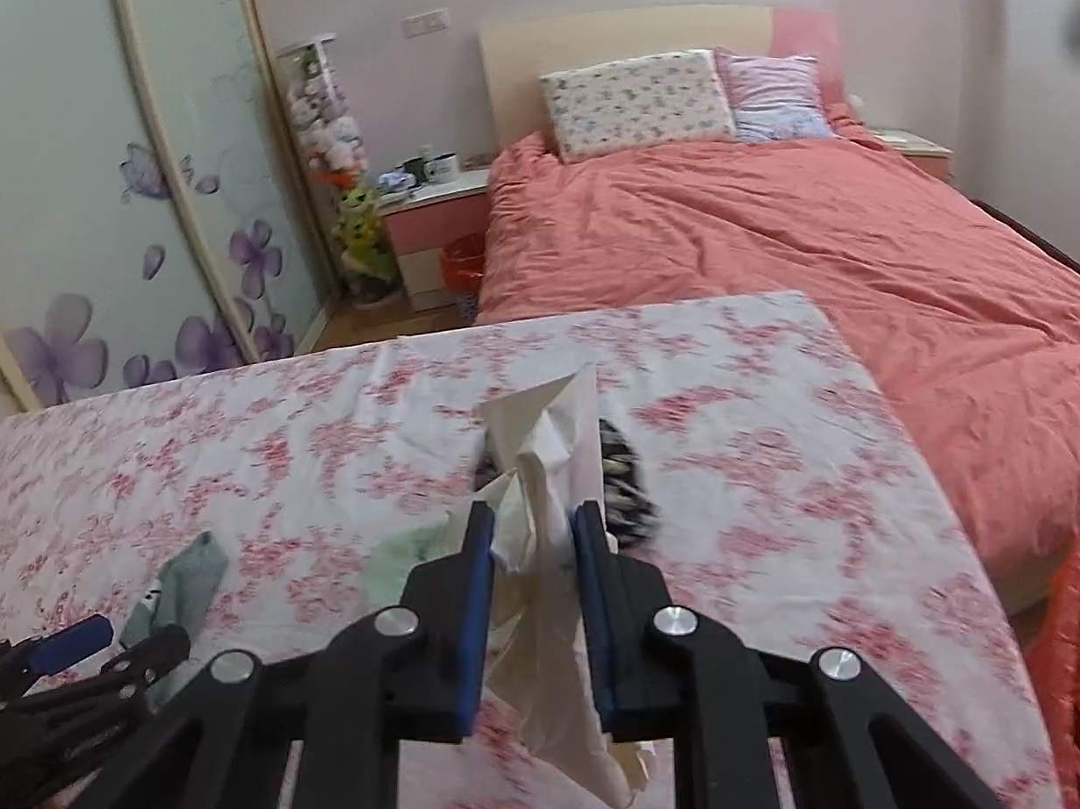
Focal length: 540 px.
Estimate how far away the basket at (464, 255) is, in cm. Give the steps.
Real span ~ 29.3 cm
Edges: (460, 315), (462, 237)
Apparent span = sqrt((462 - 460)**2 + (315 - 237)**2) = 78 px
Depth = focal length * real span / apparent span = 540 * 29.3 / 78 = 202.8 cm
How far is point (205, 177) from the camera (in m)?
1.41
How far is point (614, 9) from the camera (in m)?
1.70
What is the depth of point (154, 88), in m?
1.09
